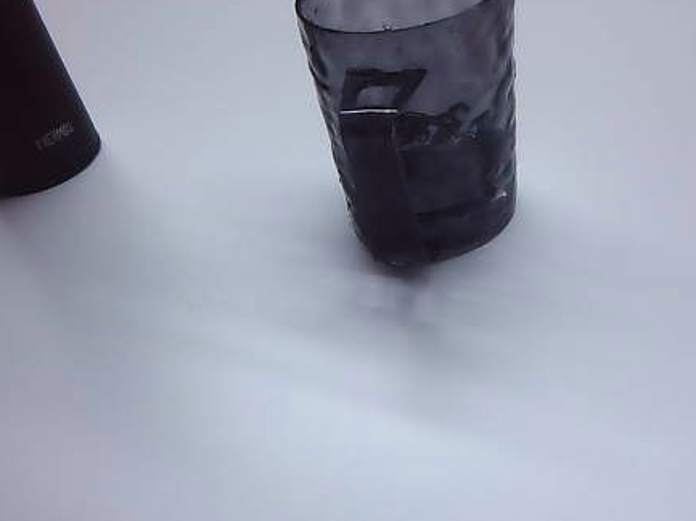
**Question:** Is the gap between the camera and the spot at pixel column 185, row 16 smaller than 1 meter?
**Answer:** Yes.

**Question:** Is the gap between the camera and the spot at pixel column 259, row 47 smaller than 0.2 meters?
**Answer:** No.

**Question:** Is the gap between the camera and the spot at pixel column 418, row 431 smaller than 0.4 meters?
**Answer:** Yes.

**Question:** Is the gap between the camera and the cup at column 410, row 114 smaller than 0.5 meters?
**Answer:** Yes.

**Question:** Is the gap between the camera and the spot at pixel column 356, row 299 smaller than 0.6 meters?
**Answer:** Yes.

